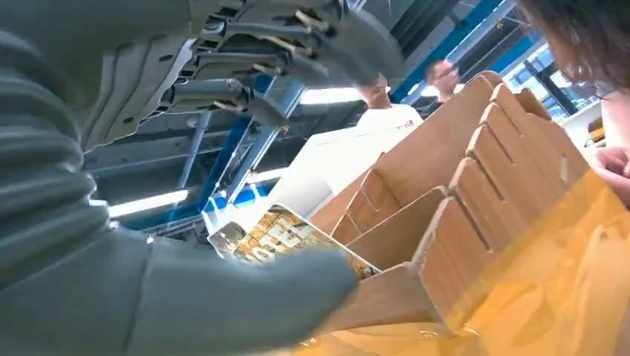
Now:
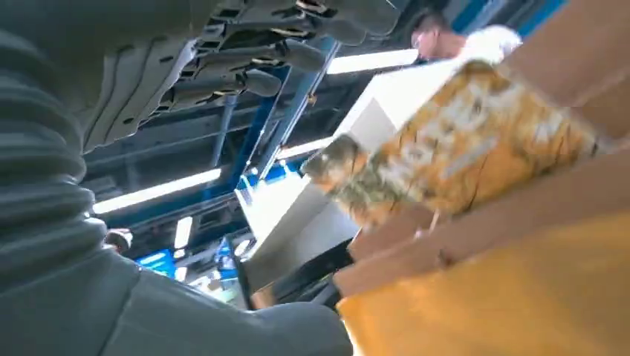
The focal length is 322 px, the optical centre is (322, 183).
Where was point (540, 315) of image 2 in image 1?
out of view
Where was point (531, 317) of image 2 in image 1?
out of view
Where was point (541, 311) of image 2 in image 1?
out of view
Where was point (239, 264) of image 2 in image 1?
hidden
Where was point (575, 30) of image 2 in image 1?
[440, 133]
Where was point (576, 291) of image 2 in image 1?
out of view
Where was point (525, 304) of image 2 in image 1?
out of view
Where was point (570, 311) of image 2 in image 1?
out of view
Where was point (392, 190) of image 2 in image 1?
hidden
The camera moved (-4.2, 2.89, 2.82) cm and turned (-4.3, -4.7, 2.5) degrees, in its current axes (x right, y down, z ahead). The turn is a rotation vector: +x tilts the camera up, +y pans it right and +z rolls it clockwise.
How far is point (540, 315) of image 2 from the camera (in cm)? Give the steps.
In image 1: out of view, so can't triangulate
Estimated depth ~ 9.9 cm
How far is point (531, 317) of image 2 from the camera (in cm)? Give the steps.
In image 1: out of view, so can't triangulate
Estimated depth ~ 10.2 cm
